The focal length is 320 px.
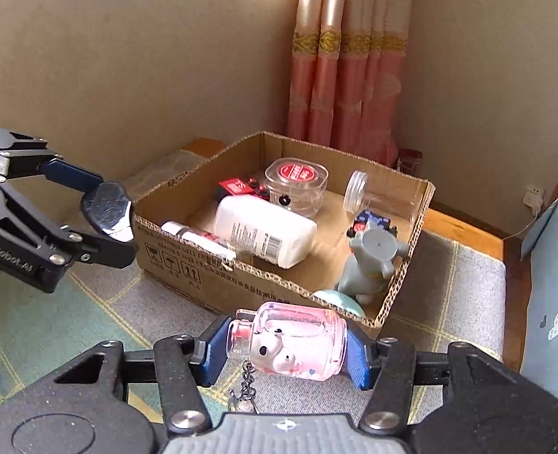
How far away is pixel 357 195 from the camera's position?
384 mm

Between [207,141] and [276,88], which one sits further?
[276,88]

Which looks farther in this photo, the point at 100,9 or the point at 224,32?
the point at 224,32

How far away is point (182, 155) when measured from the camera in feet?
1.790

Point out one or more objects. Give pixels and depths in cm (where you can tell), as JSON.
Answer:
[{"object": "red lid", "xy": [297, 184], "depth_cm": 38.8}, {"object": "clear jar", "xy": [363, 192]}, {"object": "grey checked cloth", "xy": [443, 294], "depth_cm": 32.8}, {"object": "white bottle", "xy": [264, 230], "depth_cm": 29.5}, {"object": "pink bottle keychain", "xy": [293, 343], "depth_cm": 11.7}, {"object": "box", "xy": [227, 276], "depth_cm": 25.4}]

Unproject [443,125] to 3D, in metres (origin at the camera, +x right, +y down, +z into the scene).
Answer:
(0.667, -0.426, 1.185)

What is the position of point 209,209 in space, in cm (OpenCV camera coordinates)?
(-8.4, -2.1, 39.4)

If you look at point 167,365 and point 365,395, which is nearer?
point 167,365

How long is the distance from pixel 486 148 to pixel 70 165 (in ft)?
4.523

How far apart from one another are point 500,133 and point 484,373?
1352mm

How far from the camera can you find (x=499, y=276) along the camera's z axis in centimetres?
35.3

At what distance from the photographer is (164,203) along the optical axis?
33.9cm

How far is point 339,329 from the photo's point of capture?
0.393 feet

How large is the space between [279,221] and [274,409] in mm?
163

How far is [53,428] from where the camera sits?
0.043 m

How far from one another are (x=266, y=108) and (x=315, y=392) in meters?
0.694

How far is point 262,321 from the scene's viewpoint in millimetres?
123

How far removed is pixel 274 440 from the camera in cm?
5.0
